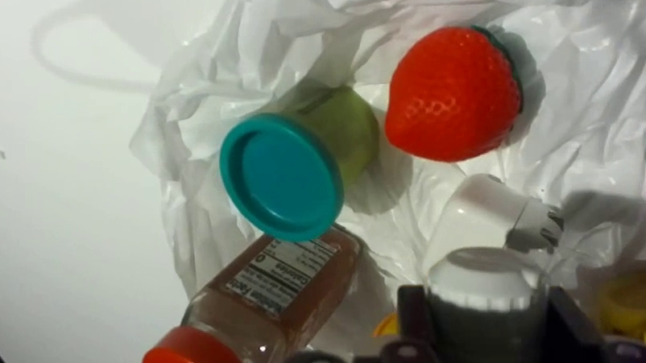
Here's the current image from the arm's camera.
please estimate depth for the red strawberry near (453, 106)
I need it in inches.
7.5 inches
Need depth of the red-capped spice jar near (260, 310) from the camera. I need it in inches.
9.5 inches
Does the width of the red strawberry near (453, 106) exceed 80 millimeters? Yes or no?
no
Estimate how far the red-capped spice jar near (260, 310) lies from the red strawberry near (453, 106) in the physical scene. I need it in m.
0.113 meters
